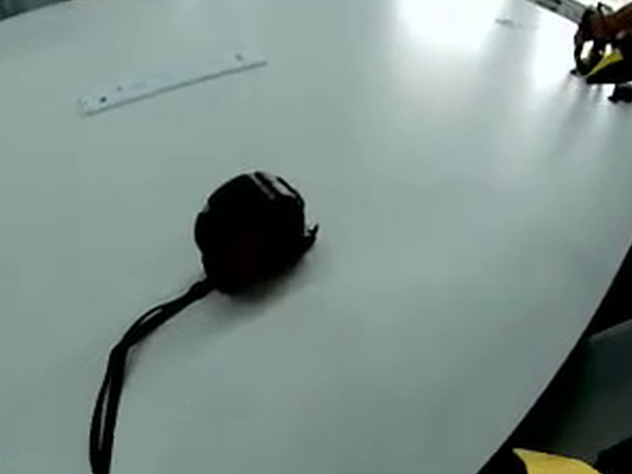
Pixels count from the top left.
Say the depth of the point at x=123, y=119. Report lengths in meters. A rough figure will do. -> 0.51 m
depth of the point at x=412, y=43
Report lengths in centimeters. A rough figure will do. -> 81 cm
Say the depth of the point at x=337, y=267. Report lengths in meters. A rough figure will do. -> 0.39 m
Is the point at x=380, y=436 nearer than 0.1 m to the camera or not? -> nope
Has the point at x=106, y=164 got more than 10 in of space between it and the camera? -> yep
